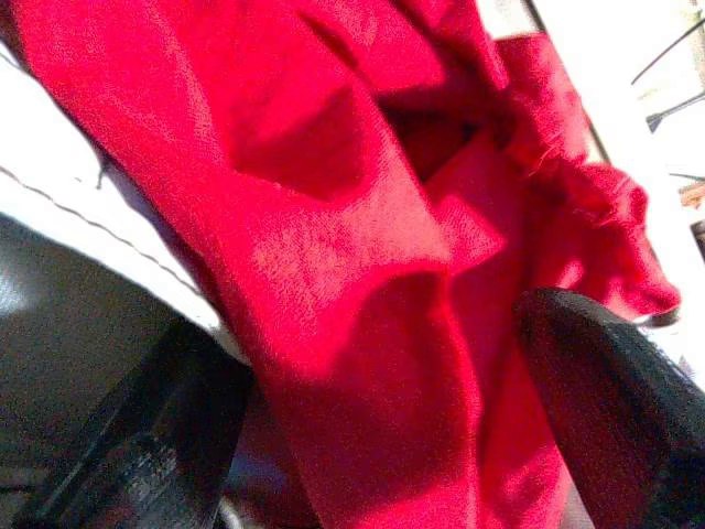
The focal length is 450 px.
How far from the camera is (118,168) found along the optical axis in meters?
0.067

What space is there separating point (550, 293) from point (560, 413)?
2.3 centimetres

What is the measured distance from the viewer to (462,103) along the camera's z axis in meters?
0.126

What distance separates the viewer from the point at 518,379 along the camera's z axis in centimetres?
10.1

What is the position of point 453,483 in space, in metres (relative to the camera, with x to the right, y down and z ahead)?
(0.018, 0.041, 0.083)

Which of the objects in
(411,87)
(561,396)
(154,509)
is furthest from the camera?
(411,87)

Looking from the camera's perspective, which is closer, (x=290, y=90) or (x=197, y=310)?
(x=197, y=310)

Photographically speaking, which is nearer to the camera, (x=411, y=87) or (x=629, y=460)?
(x=629, y=460)

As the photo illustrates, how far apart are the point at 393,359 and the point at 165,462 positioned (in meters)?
0.042

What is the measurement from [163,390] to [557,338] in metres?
0.069

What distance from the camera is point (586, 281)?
4.77 inches

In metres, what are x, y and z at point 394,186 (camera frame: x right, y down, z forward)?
(0.008, -0.015, 0.088)

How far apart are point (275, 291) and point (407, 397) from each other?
3.4 centimetres

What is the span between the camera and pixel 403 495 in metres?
0.080

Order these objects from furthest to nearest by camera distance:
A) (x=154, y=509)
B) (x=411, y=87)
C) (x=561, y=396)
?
1. (x=411, y=87)
2. (x=561, y=396)
3. (x=154, y=509)

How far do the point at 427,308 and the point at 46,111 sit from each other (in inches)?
2.84

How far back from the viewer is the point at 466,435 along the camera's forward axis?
8.5 cm

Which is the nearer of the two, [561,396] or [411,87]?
[561,396]

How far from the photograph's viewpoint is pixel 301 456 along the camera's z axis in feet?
0.251

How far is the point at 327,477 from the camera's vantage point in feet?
0.257

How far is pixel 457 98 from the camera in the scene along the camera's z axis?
12.5 centimetres

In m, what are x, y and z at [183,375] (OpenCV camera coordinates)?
(-0.025, 0.016, 0.065)

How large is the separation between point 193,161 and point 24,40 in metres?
0.028
